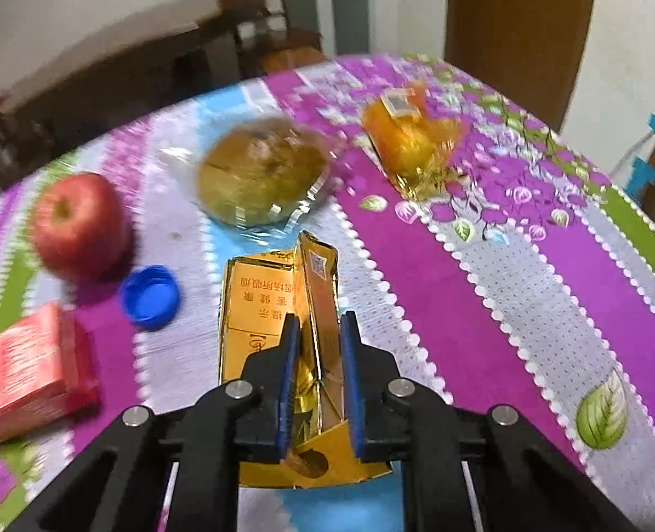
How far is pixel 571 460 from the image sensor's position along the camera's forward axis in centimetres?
11.3

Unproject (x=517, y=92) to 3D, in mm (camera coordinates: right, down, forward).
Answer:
(1106, -979, 1533)

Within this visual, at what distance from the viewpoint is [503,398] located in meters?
0.141

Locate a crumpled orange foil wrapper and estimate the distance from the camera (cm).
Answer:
(415,143), 22.2 cm

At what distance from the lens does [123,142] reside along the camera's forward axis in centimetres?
32.6

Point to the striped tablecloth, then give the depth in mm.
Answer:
(511,310), 169 mm

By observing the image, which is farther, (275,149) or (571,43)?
(571,43)

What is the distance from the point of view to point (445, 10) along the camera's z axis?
1.442m

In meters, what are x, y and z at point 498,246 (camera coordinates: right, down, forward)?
(0.109, -0.011, 0.196)

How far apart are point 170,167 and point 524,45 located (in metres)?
1.920

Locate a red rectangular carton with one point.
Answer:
[20,376]

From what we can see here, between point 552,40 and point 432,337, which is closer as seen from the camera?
point 432,337

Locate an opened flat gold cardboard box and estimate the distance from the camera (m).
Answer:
[264,304], 0.138 m

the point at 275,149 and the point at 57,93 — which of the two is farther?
the point at 57,93

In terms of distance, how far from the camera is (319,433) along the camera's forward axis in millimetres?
94

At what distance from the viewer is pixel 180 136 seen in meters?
0.312

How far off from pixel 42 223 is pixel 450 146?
29.3cm

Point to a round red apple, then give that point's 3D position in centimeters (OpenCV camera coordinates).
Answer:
[78,225], at (-15.6, -2.3, 16.7)

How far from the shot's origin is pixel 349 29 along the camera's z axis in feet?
6.435

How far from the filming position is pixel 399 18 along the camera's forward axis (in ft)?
6.082

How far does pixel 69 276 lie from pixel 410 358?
0.219 m

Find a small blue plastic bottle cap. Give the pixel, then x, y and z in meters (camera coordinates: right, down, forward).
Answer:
(151, 295), at (-0.110, 0.019, 0.190)

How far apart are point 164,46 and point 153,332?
0.881 metres
